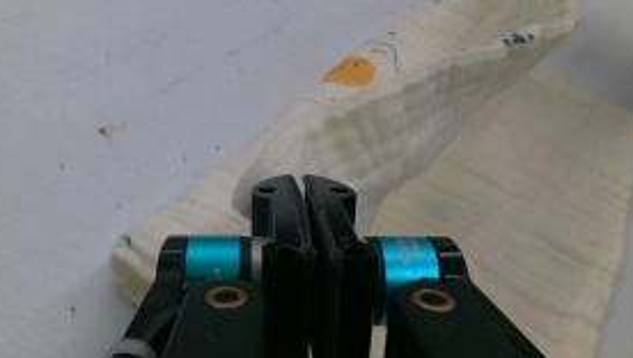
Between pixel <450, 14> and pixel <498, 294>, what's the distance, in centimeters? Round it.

Looks like 21 cm.

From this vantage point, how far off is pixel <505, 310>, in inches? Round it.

8 in from the camera.

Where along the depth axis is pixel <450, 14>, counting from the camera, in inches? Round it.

Depth: 14 in.

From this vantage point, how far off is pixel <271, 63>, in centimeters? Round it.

I'd estimate 29 cm.

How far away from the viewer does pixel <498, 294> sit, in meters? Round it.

I'd estimate 0.21 m.

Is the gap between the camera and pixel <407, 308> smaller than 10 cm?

Yes

